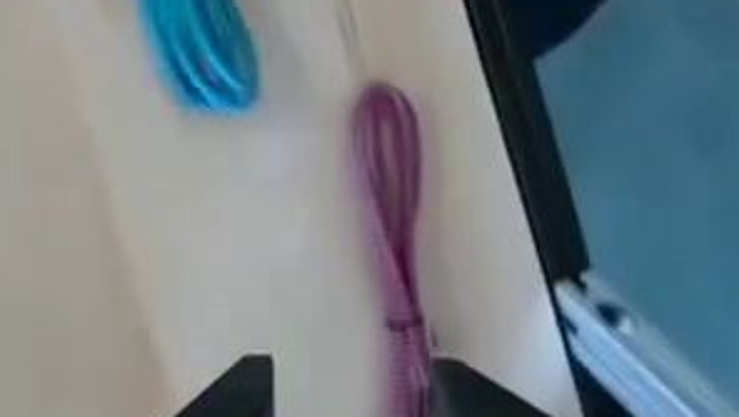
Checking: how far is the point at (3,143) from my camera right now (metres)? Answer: 0.220 m
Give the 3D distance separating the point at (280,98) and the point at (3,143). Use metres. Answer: 0.089 m
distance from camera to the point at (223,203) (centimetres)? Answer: 25.2 cm
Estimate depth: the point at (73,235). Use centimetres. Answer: 22.7 cm
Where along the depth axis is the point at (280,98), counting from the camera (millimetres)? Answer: 266 mm
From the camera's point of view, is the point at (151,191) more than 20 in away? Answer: Nope
